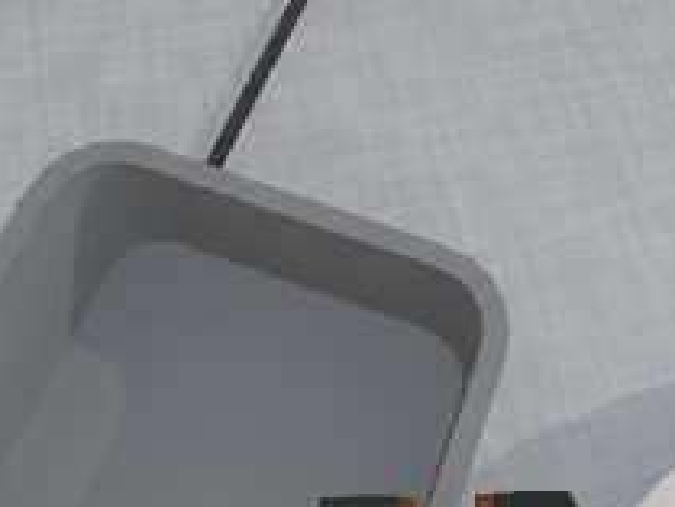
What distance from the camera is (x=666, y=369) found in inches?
5.72

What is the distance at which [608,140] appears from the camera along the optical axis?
164 mm

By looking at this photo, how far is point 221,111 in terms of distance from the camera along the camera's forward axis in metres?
0.169

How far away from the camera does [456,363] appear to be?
144mm

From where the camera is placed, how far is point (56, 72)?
0.174 meters

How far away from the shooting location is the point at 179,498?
138mm

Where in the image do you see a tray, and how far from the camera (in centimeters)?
(95,479), 13.9 centimeters

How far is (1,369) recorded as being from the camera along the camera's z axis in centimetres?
13.0
